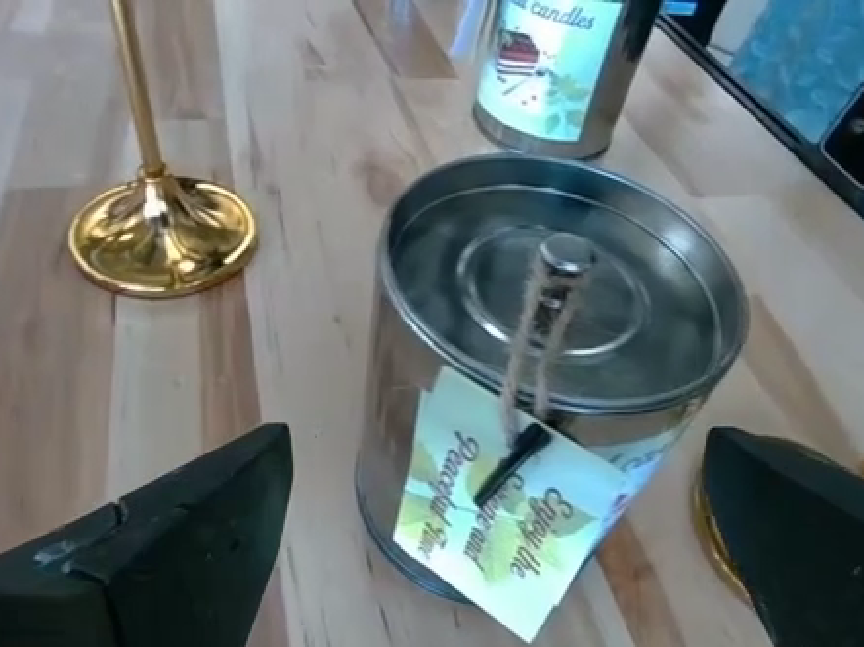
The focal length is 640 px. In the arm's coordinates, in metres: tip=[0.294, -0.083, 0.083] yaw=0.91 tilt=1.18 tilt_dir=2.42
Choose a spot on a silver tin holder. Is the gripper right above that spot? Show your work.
Silver tin holder: pixel (558, 372)
Spot straight below the gripper: (501, 469)
Gap right in the image ~ 0.008 m
Gap up in the image ~ 0.010 m
Image right, in the arm's axes = (cos(yaw), sin(yaw)) = (cos(0.91), sin(0.91)) = (0.614, 0.790)
Image up, in the arm's axes = (-sin(yaw), cos(yaw)) = (-0.790, 0.614)
Move = gap right * image right + gap up * image up = 0.008 * (0.614, 0.790) + 0.010 * (-0.790, 0.614) = (-0.003, 0.012) m
Target = tip + move = (0.294, -0.083) + (-0.003, 0.012) = (0.291, -0.071) m
Length of the move = sqrt((-0.003)**2 + 0.012**2) = 0.012 m
Lined up (within 0.02 m)? 0.012 < 0.02, so yes
